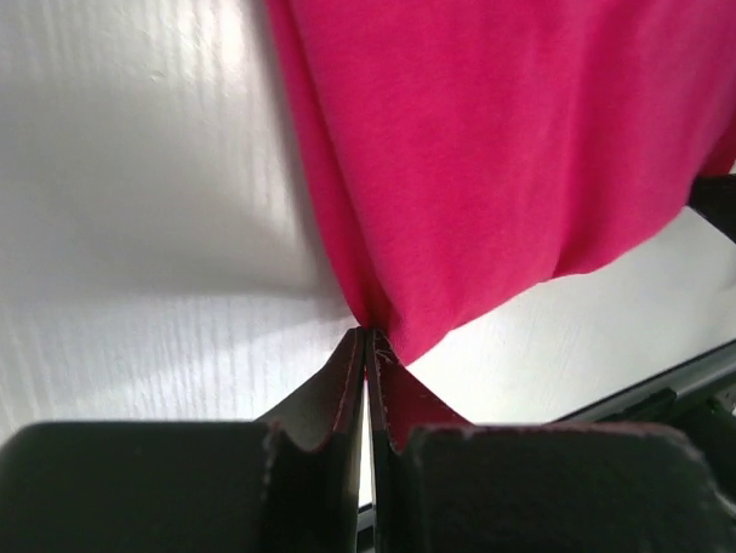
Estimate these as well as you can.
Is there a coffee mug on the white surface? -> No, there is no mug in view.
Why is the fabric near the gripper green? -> It's actually bright pinkish red.
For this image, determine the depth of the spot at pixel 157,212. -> 4.5 in
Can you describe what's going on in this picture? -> A dark gripper is at the corner of a bright pinkish-red piece of fabric, which lies over a pale surface. Another dark object touches the fabric at the right edge, and a dark bar runs past the edge of the surface at the lower right.
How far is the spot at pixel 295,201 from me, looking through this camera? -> 5.1 in
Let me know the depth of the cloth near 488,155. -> 5.7 in
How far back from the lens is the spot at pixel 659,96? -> 6.8 in
